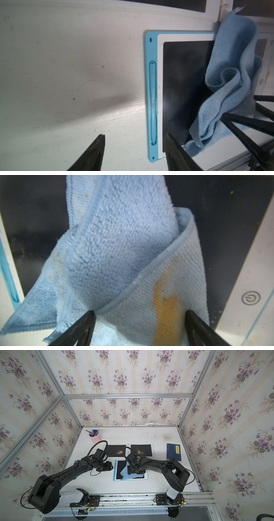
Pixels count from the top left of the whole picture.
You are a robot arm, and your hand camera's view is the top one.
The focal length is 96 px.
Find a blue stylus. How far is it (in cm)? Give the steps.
Position in the image: (152, 103)
Edge pixels: (152, 60), (153, 145)
Size in pixels = √((153 - 152)² + (145 - 60)²) = 85 px
Physical size ≈ 12.8 cm
Distance from the camera = focal length · physical size / size in pixels = 96 · 12.8 / 85 = 14.5 cm
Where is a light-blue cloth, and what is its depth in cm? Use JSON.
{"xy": [231, 59], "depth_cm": 16.1}
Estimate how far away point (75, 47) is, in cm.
10.0
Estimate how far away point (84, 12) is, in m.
0.10
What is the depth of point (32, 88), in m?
0.10
